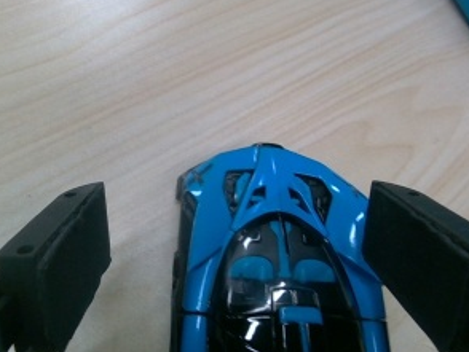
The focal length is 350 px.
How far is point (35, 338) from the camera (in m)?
0.064
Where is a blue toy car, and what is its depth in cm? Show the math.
Pixel: (278, 298)
Edge pixels: (174, 257), (361, 257)
Span in pixels = 361 - 174 = 187 px
Actual span ~ 5.0 cm
Distance = focal length * actual span / span in pixels = 350 * 5.0 / 187 = 9.4 cm
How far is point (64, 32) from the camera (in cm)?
16.1
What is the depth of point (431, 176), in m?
0.155
